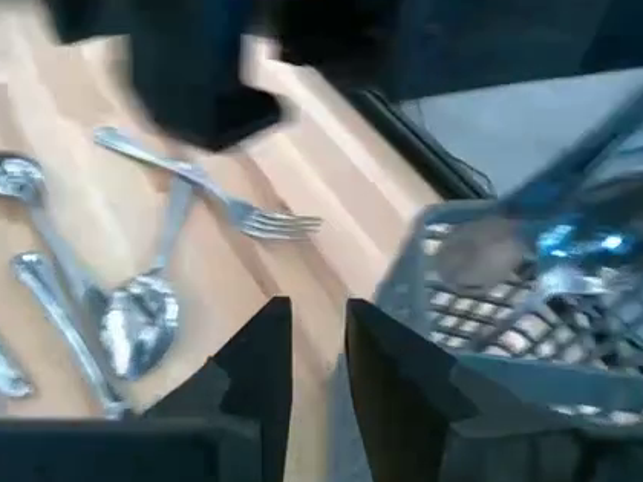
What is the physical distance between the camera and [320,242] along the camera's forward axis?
365 mm

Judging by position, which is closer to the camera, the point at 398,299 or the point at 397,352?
the point at 397,352

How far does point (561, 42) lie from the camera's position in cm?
11.8

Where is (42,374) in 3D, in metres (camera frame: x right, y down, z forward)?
(-0.143, 0.068, 0.241)

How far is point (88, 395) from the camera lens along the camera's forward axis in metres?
0.24

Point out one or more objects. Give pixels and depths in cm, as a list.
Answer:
- fork [224, 199]: 36.3 cm
- spoon [138, 322]: 27.4 cm

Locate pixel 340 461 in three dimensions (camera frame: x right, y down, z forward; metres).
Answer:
(0.009, 0.111, 0.252)

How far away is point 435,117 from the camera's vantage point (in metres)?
2.02

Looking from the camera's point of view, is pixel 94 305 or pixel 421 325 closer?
pixel 421 325

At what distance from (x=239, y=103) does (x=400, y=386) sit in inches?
2.02

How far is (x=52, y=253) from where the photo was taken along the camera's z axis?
0.29 m

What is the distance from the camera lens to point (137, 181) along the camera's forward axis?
352 mm

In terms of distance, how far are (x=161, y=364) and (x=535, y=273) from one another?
0.624 feet

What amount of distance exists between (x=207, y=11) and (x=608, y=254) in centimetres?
16.3

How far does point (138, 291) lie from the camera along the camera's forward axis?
0.29 meters

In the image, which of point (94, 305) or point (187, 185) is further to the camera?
point (187, 185)

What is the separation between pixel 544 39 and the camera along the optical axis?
4.63 inches

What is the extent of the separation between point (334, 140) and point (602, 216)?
0.994ft
